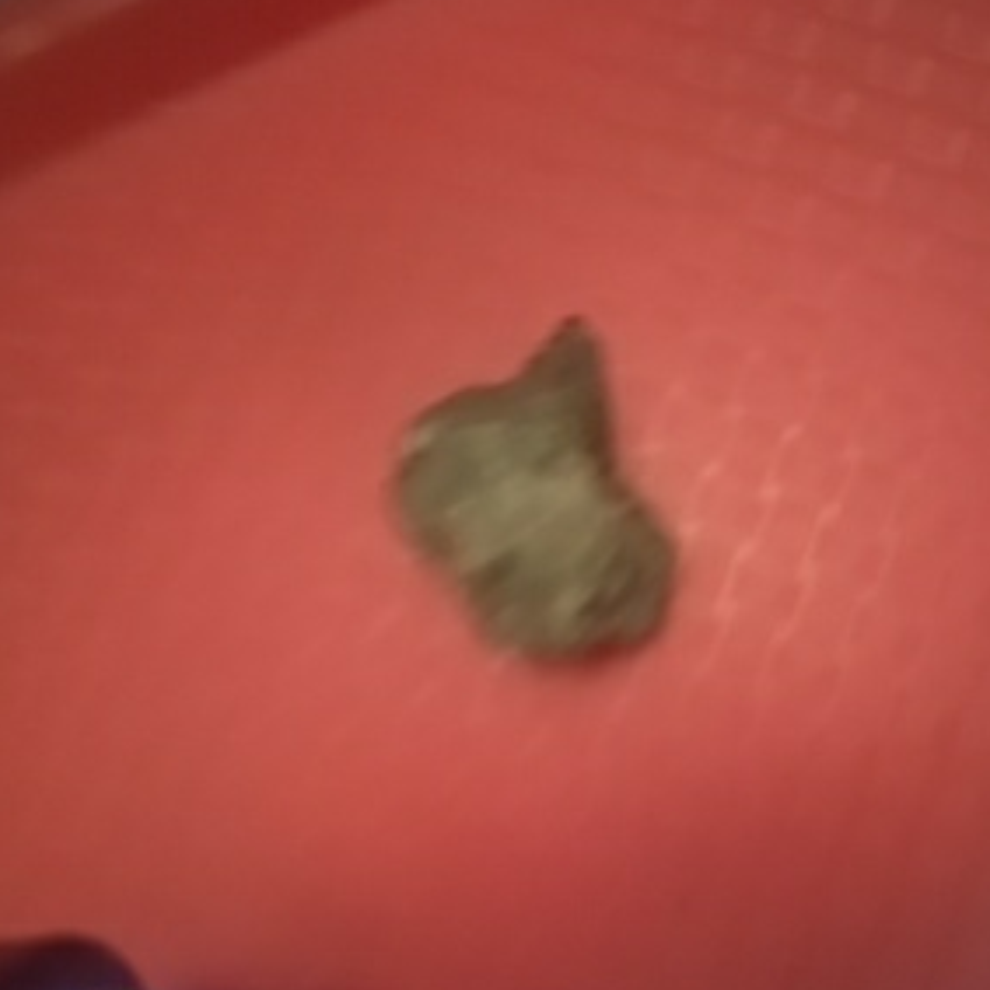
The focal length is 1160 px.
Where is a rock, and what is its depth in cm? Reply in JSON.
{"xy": [536, 501], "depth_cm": 12.7}
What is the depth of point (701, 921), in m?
0.150
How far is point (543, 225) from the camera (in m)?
0.158
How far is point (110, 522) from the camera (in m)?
0.158
